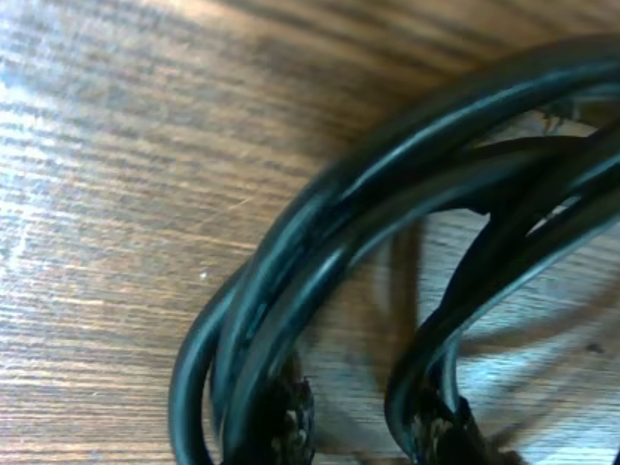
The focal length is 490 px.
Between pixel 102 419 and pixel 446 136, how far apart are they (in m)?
0.080

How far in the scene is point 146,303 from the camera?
83 mm

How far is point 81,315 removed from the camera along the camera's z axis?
0.270 ft

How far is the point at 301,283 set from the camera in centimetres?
7.1

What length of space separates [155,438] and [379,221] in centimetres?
6.6

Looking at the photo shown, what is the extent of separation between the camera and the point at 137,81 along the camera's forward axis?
0.067 meters

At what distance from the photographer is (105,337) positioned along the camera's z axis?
0.280 feet

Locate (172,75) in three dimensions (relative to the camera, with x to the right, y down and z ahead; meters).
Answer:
(-0.018, -0.021, 0.067)

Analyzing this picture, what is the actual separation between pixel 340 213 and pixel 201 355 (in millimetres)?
36

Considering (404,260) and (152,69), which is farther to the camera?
(404,260)

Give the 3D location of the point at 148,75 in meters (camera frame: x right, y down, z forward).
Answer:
(-0.021, -0.021, 0.066)

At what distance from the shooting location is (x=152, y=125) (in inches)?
2.74

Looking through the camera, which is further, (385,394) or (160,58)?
(385,394)

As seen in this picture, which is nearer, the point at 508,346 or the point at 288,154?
the point at 288,154

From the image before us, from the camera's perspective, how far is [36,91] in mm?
66

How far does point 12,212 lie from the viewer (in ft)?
0.238

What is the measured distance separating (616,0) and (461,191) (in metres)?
0.040

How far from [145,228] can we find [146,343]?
0.075ft

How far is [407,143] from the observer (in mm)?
67

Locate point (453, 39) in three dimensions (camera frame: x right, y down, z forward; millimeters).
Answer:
(21, -29, 70)
